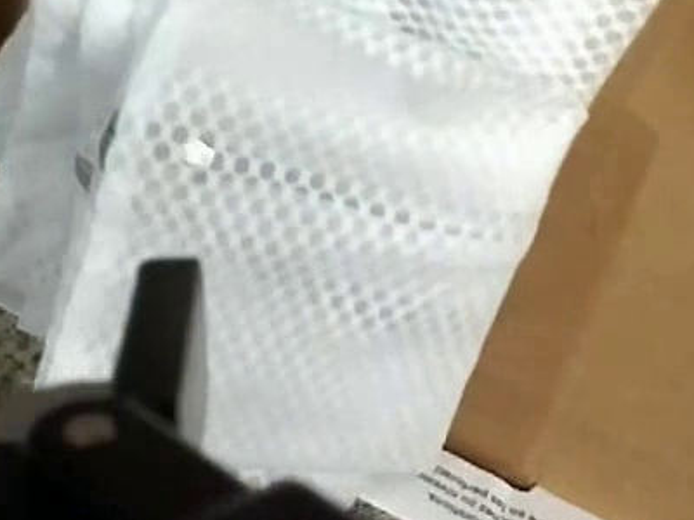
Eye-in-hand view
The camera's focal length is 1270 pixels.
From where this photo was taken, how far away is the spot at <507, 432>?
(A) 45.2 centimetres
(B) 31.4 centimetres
(A)

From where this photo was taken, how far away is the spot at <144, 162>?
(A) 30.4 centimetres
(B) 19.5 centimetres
(A)

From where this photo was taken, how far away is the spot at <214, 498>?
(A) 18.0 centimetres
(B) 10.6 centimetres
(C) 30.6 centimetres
(B)

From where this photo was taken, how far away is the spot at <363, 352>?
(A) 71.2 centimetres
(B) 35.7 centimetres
(B)

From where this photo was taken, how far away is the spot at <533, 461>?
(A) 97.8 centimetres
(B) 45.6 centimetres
(B)

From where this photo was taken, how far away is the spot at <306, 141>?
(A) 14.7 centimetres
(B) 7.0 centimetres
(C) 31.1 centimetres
(C)

